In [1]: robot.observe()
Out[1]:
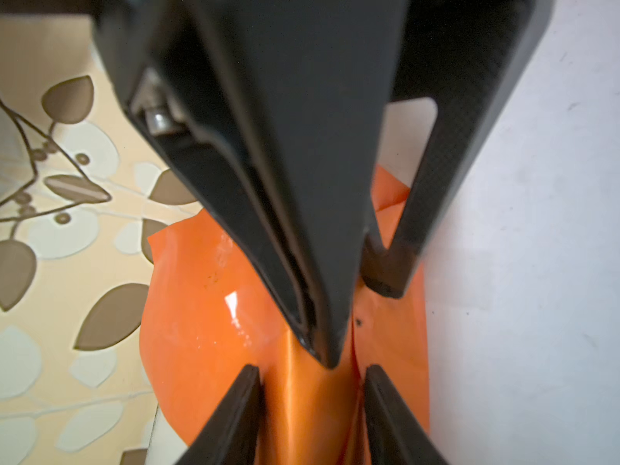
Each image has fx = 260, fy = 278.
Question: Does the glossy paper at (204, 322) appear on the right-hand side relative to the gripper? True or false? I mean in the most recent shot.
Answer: false

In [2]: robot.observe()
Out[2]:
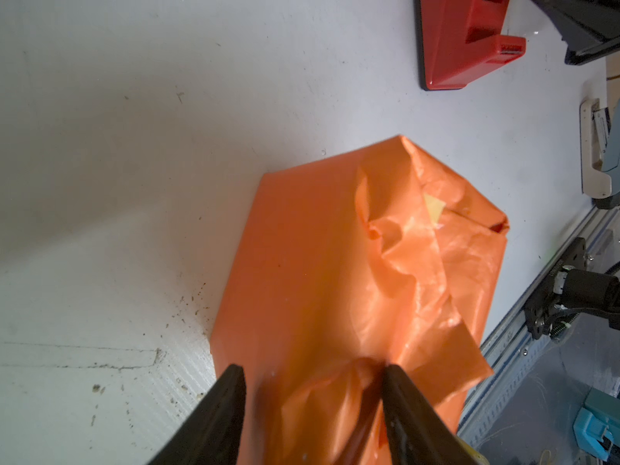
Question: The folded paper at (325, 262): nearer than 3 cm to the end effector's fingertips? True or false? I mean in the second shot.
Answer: false

